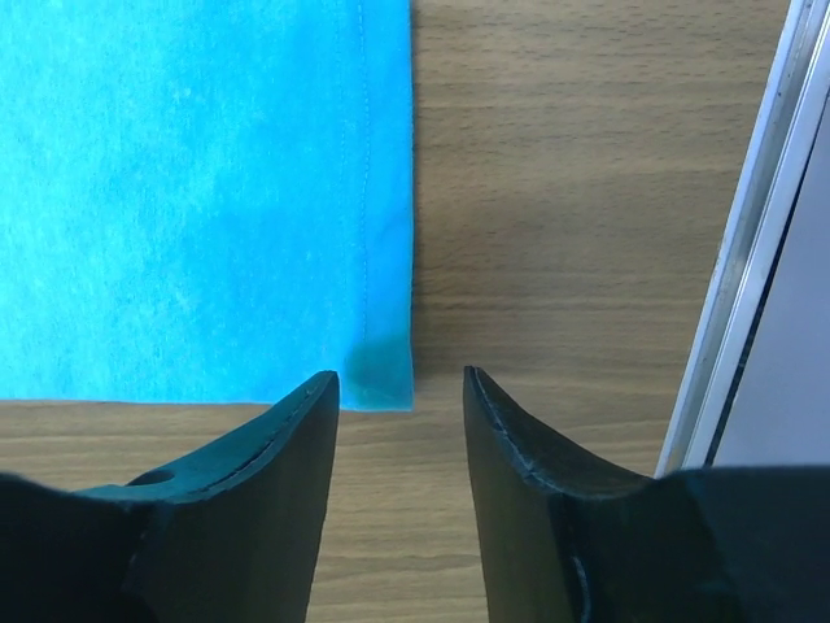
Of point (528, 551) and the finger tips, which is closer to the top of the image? the finger tips
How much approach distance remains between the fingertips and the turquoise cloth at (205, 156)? 4 cm
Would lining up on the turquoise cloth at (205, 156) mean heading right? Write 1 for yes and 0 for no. 0
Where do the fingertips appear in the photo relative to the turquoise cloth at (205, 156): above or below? below
